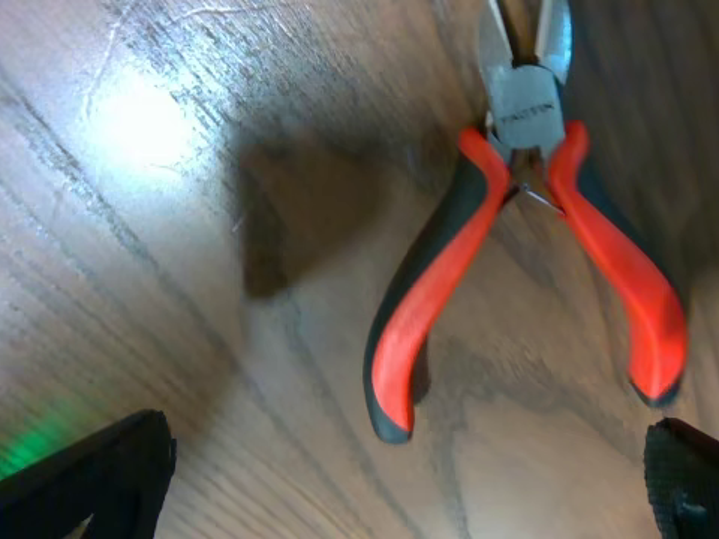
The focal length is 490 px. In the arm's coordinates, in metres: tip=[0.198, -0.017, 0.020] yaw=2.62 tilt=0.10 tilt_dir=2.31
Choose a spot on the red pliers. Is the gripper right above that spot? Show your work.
Red pliers: pixel (529, 125)
Going straight down, the gripper lands at: (399, 370)
Gap right in the image ≈ 0.025 m
Gap up in the image ≈ 0.056 m
Image right, in the arm's axes = (cos(yaw), sin(yaw)) = (cos(2.62), sin(2.62)) = (-0.867, 0.498)
Image up, in the arm's axes = (-sin(yaw), cos(yaw)) = (-0.498, -0.867)
Move = gap right · image right + gap up · image up = 0.025 · (-0.867, 0.498) + 0.056 · (-0.498, -0.867) = (-0.050, -0.036) m
Goal = tip + move = (0.198, -0.017) + (-0.050, -0.036) = (0.148, -0.053) m
Length of the move = √((-0.050)² + (-0.036)²) = 0.062 m
Lined up (within 0.02 m)? 0.062 ≥ 0.02, so no
